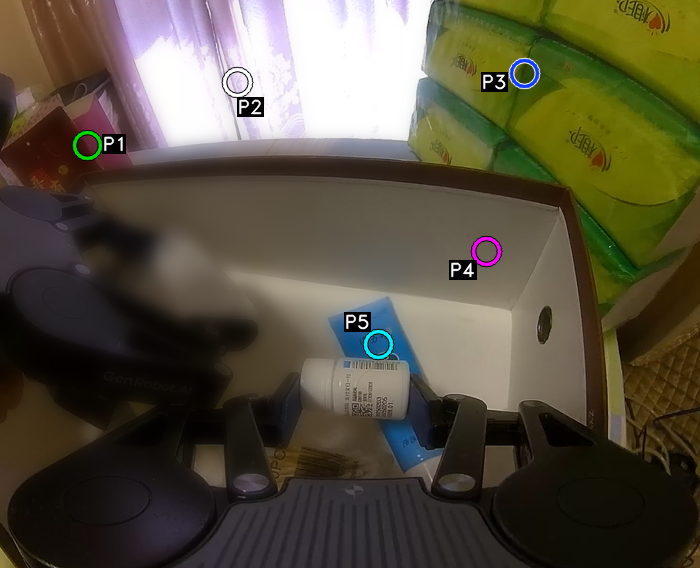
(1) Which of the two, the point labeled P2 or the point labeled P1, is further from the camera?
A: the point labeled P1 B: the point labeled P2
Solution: B
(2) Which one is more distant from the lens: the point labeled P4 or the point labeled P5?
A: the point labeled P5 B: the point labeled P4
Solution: A
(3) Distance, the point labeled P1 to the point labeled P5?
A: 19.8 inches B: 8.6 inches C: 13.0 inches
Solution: C
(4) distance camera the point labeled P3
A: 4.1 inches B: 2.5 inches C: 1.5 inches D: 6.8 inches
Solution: D
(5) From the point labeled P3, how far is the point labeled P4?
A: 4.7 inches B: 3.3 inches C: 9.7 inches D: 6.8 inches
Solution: A
